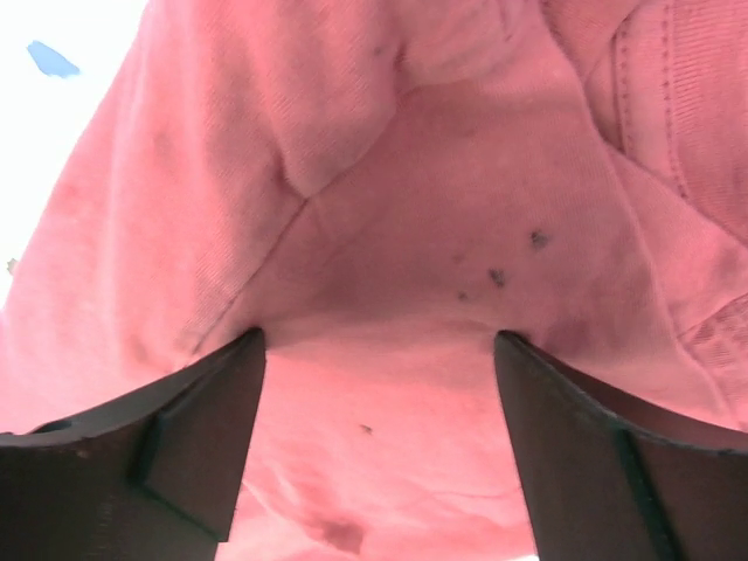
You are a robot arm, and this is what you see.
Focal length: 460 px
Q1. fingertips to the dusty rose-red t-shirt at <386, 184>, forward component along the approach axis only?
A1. 1.5 centimetres from the fingertips.

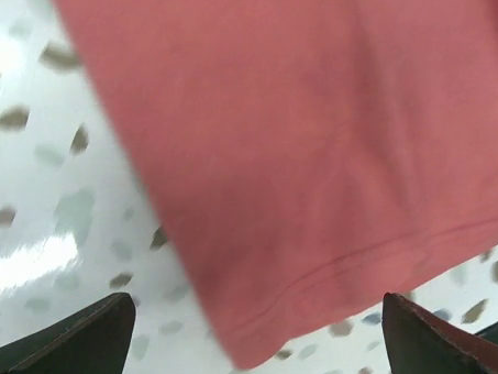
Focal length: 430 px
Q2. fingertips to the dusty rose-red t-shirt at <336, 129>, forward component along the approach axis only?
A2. 8.8 centimetres from the fingertips.

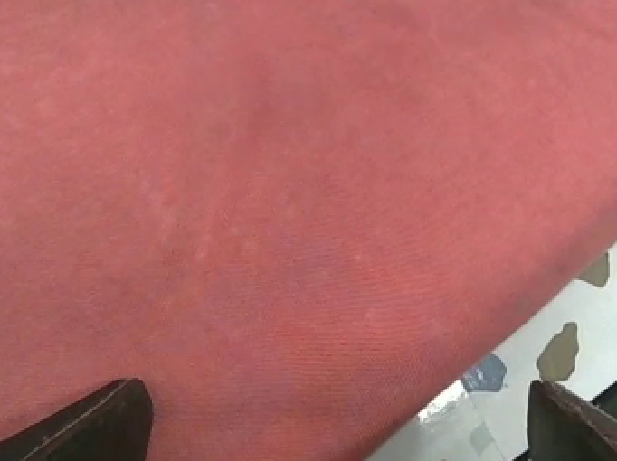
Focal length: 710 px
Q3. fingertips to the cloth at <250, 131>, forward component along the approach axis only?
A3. 5.3 centimetres from the fingertips.

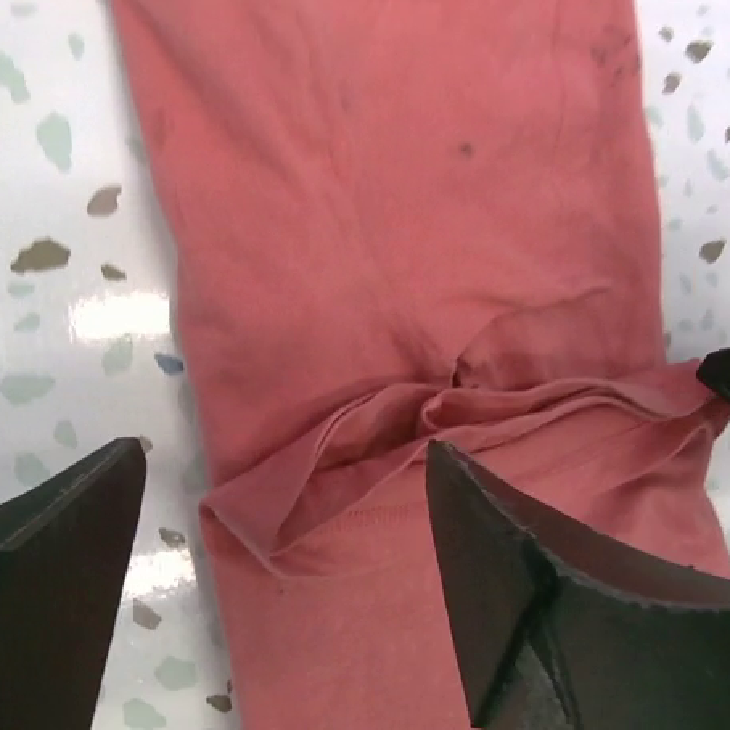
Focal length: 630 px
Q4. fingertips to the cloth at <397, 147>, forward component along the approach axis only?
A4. 15.0 centimetres from the fingertips.

